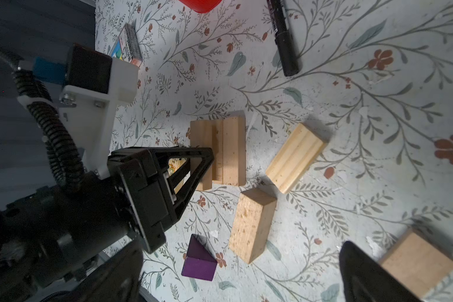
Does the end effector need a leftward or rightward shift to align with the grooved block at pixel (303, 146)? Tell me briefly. Right, that's it.
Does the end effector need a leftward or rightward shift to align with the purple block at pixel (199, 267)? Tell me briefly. Left, that's it.
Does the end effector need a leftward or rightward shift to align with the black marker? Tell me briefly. Right, that's it.
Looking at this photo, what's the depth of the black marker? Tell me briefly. That's 0.192 meters.
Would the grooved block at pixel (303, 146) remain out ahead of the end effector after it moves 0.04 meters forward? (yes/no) yes
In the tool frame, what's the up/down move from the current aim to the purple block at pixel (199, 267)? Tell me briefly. Go 0.167 meters down.
